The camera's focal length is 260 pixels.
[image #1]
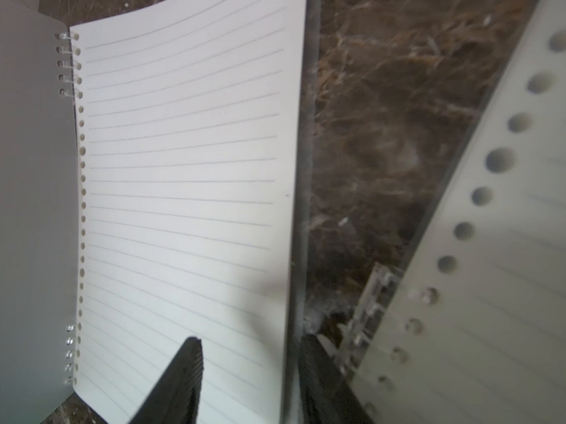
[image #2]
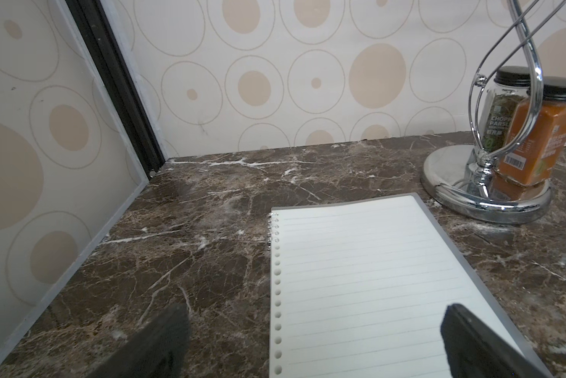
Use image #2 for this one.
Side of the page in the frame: right.
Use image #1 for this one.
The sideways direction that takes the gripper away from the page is right.
